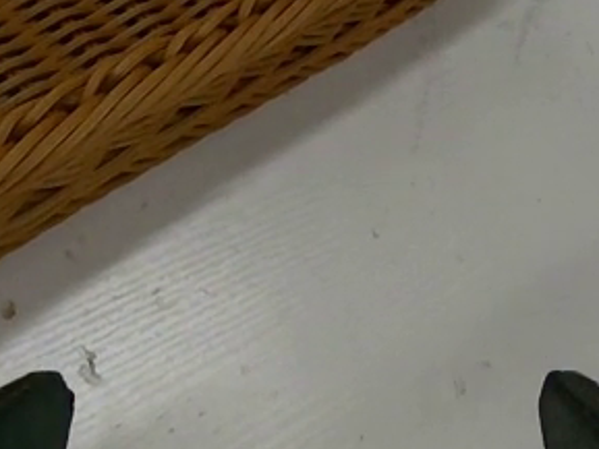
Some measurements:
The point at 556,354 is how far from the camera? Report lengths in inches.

That's 11.4in.

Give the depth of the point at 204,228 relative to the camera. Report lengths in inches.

The camera is 10.3in from the point at 204,228.

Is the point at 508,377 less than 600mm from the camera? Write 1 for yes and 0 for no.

1

